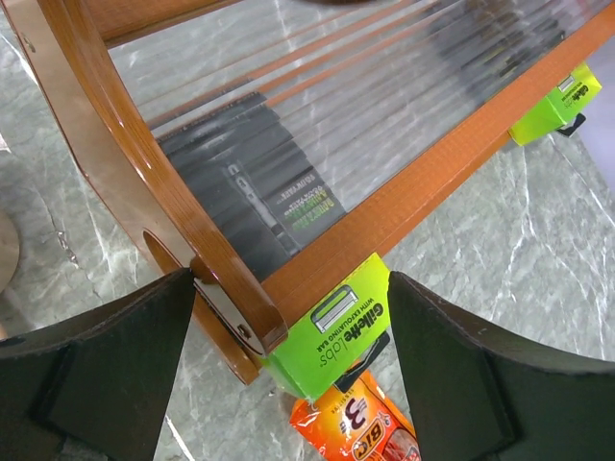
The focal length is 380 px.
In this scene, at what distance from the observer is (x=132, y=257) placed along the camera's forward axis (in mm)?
269

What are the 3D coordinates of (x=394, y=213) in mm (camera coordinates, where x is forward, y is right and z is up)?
(171, 40, 9)

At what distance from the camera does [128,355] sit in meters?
0.094

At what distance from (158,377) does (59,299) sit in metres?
0.179

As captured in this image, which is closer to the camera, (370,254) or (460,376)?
(460,376)

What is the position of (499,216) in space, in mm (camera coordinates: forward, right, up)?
(420, 217, 18)

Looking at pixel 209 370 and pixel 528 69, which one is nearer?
pixel 528 69

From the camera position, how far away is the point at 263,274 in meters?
0.149

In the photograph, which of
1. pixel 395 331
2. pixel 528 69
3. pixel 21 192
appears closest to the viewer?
pixel 395 331

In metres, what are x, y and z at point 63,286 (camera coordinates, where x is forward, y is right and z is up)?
(0.250, -0.163, -0.036)

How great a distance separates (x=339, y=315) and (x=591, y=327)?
382 mm

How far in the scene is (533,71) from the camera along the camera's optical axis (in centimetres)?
22.9

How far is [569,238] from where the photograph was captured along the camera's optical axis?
459mm

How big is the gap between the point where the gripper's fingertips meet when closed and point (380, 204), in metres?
0.053

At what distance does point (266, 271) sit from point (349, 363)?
116 mm

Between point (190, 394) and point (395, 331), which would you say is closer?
point (395, 331)

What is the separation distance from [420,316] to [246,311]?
5.4cm

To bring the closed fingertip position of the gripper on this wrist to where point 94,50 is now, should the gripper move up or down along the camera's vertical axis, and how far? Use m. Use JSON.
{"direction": "up", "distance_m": 0.071}

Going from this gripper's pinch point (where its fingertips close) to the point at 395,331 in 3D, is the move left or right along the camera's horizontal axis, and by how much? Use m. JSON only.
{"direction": "right", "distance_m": 0.038}

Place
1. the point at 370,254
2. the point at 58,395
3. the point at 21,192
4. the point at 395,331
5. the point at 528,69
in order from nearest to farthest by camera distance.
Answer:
the point at 58,395
the point at 395,331
the point at 370,254
the point at 528,69
the point at 21,192

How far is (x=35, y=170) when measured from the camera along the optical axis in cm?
25.7

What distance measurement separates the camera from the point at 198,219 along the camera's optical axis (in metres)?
0.118

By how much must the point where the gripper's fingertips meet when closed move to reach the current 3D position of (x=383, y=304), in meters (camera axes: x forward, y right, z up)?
(0.100, 0.057, -0.030)

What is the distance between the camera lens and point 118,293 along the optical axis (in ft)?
0.858

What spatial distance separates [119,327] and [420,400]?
8.3cm

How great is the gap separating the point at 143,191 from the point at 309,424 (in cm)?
22.8

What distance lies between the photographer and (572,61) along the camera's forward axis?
0.249m
